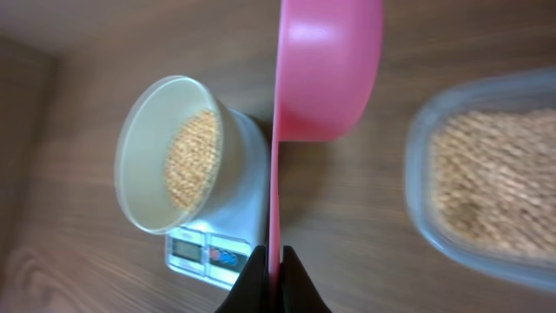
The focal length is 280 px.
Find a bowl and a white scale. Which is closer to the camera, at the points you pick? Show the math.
Bowl: at (519, 92), depth ≈ 19.4 cm
White scale: at (211, 244), depth ≈ 34.7 cm
Comparison: 19.4 < 34.7
Closer to the camera: bowl
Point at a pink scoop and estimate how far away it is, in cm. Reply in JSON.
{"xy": [331, 29], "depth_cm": 9.1}
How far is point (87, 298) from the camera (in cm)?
51.6
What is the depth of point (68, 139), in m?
0.699
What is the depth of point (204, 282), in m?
0.368
